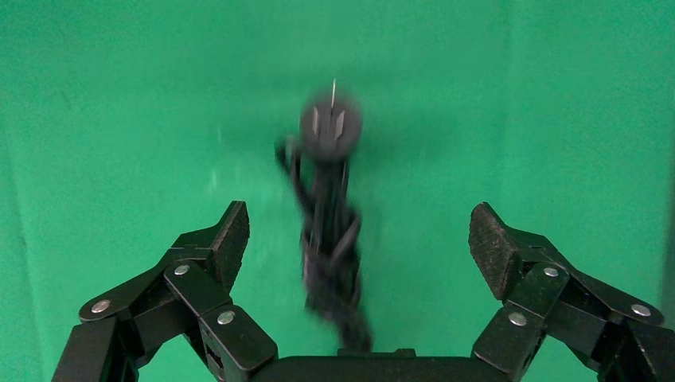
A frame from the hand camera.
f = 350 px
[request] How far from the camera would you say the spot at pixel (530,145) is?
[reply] Estimated at 23.0cm.
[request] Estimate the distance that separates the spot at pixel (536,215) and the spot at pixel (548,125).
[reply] About 6.1cm apart.
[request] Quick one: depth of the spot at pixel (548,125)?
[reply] Around 22.8cm.
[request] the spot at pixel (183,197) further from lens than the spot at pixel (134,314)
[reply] yep
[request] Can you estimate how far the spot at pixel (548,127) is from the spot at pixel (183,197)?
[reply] That's roughly 25.3cm.
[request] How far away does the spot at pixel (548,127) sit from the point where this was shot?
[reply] I'd say 22.8cm.
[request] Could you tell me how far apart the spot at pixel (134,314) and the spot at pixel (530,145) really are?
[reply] Close to 23.8cm.
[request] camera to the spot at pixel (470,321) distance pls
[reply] The spot at pixel (470,321) sits about 24.9cm away.
